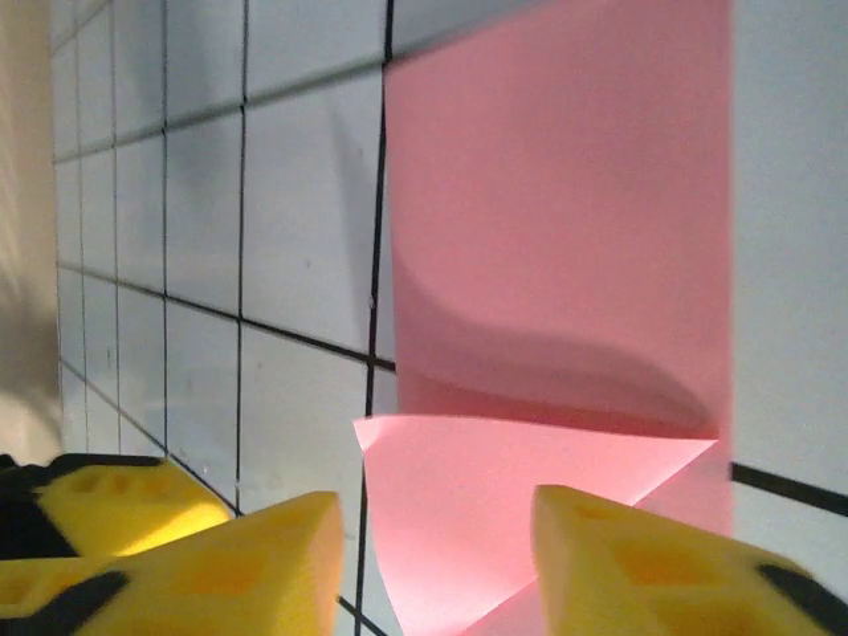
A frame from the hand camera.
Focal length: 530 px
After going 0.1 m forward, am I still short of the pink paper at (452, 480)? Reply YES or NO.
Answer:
NO
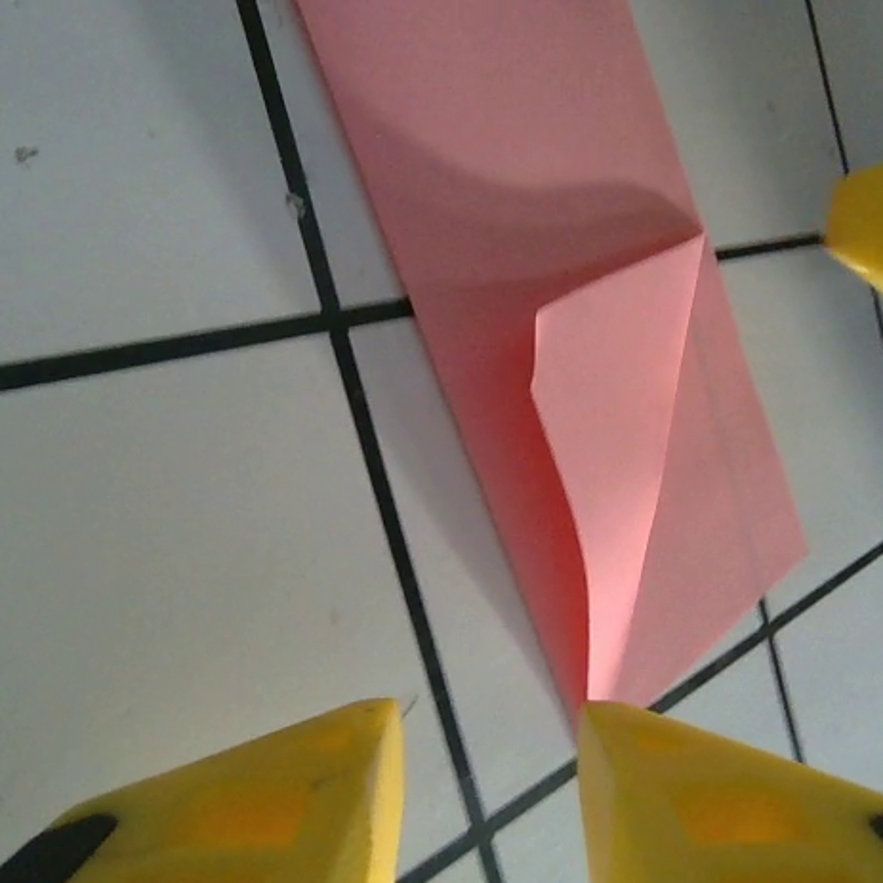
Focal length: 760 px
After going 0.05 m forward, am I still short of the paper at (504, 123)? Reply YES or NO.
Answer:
YES
